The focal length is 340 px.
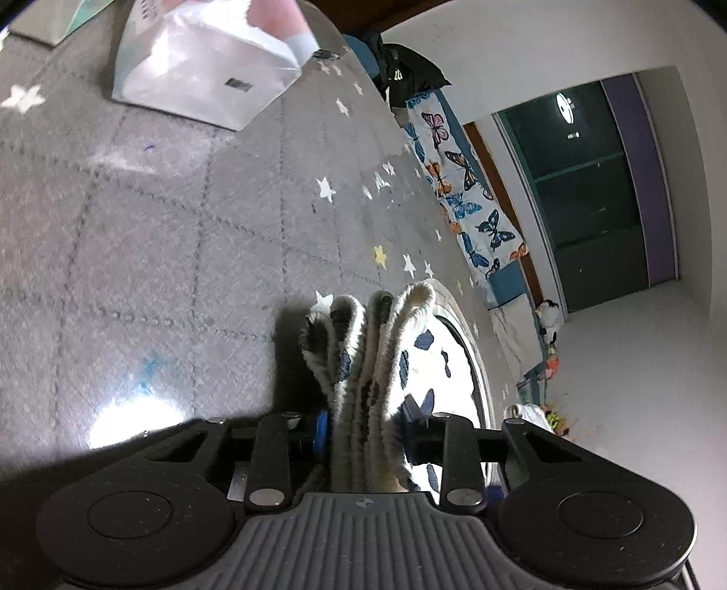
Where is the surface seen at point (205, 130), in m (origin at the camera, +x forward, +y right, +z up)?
(0.148, -0.087, 0.102)

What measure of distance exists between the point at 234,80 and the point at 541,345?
8.491 feet

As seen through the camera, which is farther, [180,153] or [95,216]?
[180,153]

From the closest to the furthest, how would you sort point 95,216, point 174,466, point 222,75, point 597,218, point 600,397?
point 174,466
point 95,216
point 222,75
point 600,397
point 597,218

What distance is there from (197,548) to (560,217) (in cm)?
319.4

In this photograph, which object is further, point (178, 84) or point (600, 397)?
point (600, 397)

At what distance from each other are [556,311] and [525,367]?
1.653 ft

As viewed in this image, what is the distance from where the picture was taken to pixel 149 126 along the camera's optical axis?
0.116 m

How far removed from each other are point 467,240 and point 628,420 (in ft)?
5.681

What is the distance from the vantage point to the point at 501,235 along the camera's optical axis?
190.1cm

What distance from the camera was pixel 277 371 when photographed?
0.155 m

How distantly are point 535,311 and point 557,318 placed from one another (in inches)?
10.25

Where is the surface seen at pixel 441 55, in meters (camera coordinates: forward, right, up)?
(1.558, 0.454, 1.589)

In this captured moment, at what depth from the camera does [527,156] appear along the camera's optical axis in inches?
92.23

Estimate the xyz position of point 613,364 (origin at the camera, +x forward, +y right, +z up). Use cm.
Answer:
(223.5, 204.2, -38.9)

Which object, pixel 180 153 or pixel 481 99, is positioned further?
pixel 481 99

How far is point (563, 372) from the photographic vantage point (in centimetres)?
251.8

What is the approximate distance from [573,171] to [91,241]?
3.112 metres

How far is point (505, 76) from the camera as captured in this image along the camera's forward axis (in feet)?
5.006

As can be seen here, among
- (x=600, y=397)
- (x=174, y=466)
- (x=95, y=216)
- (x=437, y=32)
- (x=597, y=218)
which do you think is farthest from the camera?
(x=597, y=218)

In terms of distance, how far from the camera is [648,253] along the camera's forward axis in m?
2.351

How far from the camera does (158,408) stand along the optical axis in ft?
0.326

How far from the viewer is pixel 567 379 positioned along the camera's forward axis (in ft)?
7.982
